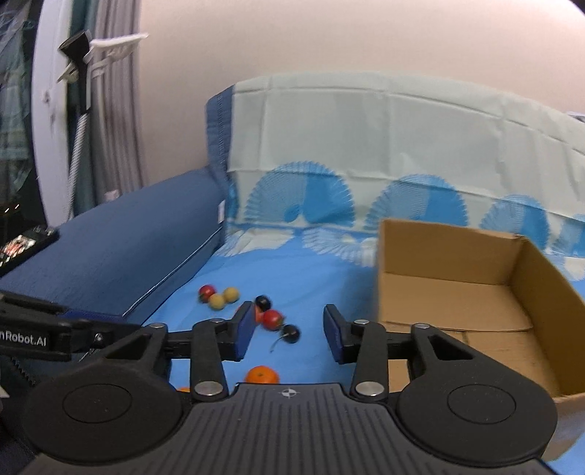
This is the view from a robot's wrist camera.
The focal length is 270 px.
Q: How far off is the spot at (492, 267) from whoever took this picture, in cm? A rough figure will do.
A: 39 centimetres.
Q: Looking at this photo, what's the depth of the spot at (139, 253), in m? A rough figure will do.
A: 0.39 metres.
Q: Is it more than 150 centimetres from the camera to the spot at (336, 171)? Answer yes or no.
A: No.
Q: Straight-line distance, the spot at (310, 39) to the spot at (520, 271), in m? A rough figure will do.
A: 0.82 metres.
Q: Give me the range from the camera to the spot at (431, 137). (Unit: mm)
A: 565 millimetres.
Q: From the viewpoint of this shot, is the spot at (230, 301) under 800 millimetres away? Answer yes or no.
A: Yes.
